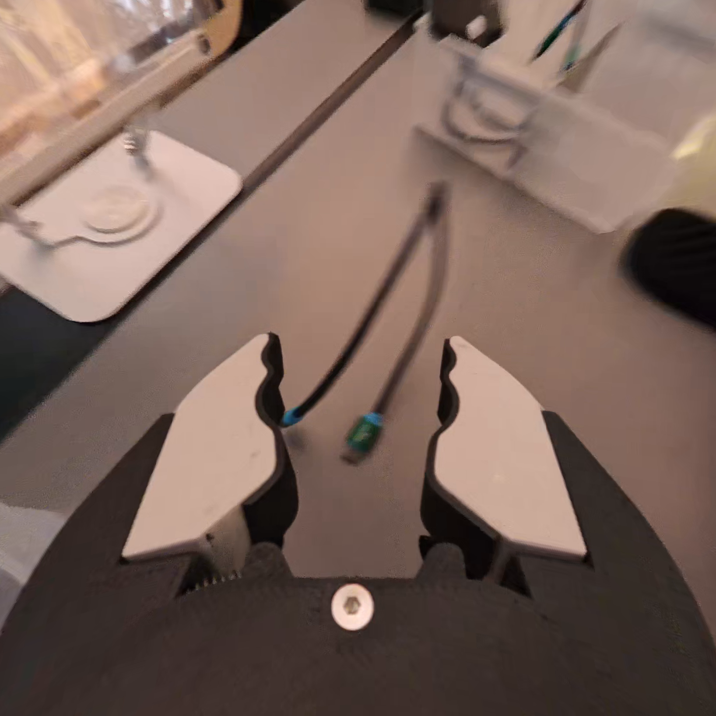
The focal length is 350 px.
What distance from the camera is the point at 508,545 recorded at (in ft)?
0.200

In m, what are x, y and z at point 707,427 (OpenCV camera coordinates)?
(0.311, 0.062, 0.308)

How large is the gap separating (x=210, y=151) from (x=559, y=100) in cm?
36.9

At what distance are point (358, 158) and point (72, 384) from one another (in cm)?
37.5

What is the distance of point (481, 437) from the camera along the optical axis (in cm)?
8.3

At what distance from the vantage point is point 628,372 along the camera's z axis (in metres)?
0.326

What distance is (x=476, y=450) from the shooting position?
7.9cm

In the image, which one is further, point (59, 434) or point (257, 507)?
point (59, 434)

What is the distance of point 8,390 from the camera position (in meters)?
0.303

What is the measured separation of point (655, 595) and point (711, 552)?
33.6 cm

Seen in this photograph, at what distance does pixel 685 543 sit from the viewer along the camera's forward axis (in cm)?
27.2

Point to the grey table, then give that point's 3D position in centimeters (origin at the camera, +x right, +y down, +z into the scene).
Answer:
(216, 132), at (-17.0, -27.2, 43.1)

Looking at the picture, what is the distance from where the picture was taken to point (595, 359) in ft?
1.083

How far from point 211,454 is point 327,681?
0.049 meters

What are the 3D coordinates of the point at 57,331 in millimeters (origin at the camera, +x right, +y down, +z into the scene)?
(-272, -24, 325)

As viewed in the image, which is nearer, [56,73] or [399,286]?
[56,73]

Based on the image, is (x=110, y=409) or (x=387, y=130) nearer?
(x=110, y=409)

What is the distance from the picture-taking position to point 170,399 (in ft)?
0.997
